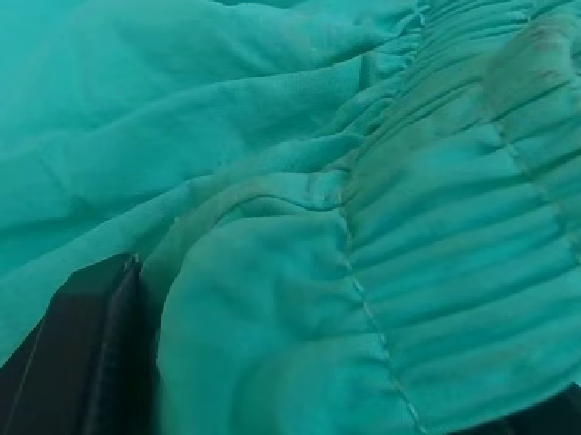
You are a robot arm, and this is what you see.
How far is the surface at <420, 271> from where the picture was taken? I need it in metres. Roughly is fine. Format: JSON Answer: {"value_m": 0.07}
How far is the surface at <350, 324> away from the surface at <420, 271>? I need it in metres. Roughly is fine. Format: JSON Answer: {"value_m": 0.01}
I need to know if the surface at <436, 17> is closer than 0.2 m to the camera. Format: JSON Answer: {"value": true}
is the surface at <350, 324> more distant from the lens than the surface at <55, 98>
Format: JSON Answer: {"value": false}
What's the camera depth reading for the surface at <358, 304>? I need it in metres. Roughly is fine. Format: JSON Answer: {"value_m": 0.07}
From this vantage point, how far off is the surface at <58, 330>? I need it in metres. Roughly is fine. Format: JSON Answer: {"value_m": 0.07}
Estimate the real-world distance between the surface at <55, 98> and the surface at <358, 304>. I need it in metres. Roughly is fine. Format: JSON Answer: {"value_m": 0.09}
